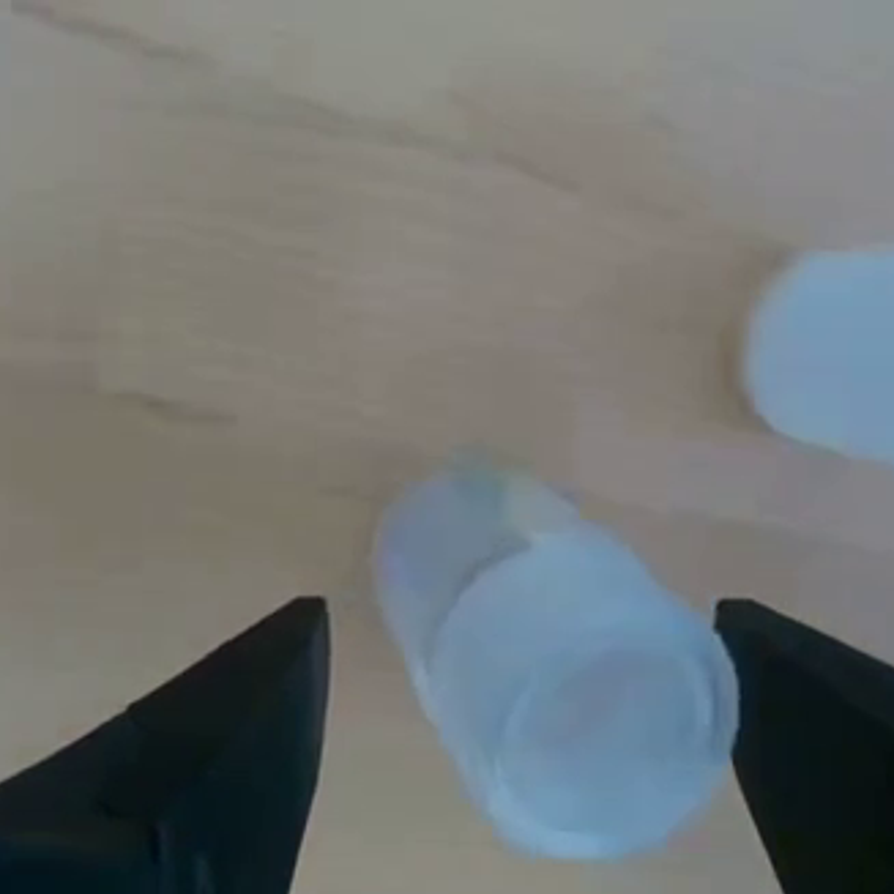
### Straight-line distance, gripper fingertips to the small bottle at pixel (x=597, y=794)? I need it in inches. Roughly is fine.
Approx. 1 in.

